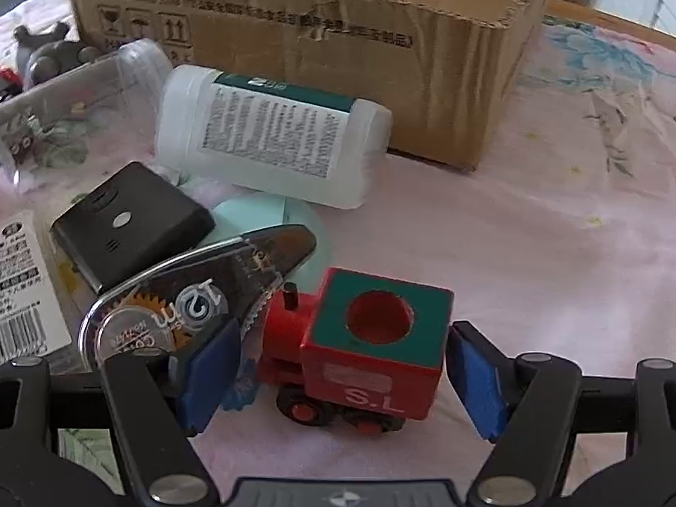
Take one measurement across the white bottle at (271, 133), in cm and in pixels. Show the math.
Actual size ≈ 4.0 cm
Endpoints: (260, 189), (282, 83)
Size in the image = √((282 - 260)² + (189 - 83)²) = 108 px
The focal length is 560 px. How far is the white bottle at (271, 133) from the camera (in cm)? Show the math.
Depth = focal length × actual size / size in the image = 560 × 4.0 / 108 = 20.7 cm
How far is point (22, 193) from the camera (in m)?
0.243
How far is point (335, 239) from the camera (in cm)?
22.6
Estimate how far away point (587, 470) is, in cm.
14.7
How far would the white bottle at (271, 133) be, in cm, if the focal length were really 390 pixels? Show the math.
Depth = focal length × actual size / size in the image = 390 × 4.0 / 108 = 14.4 cm
